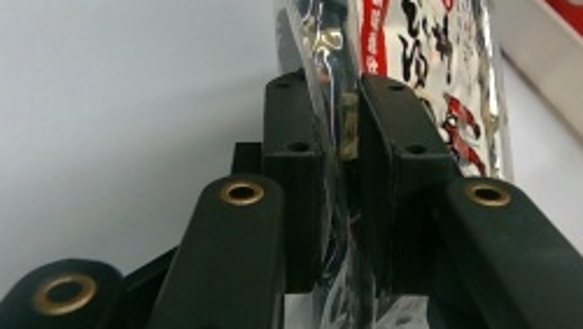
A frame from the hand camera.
What distance is the bag at (390, 12) from the camera at? Answer in centimeters.
=> approximately 12.1 cm
Say which is nearer to the lens: the spot at (563, 127) or the spot at (122, 246).
=> the spot at (122, 246)
The spot at (220, 99) or the spot at (434, 192), farther from camera?
=> the spot at (220, 99)
Please tell me the depth of the spot at (490, 302) as seen from the camera. Answer in centimeters.
=> approximately 6.1 cm
depth from camera for the spot at (148, 250)
Answer in centimeters.
=> approximately 18.1 cm
How far does the bag at (390, 12) sit from the spot at (148, 250)? Answer in centimeters.
=> approximately 11.7 cm
Give me the range from the camera to the spot at (374, 10). Answer in centimeters.
=> approximately 11.8 cm
Please determine how far apart the spot at (563, 127) and the spot at (220, 99) are. Answer in centimeters.
=> approximately 25.2 cm
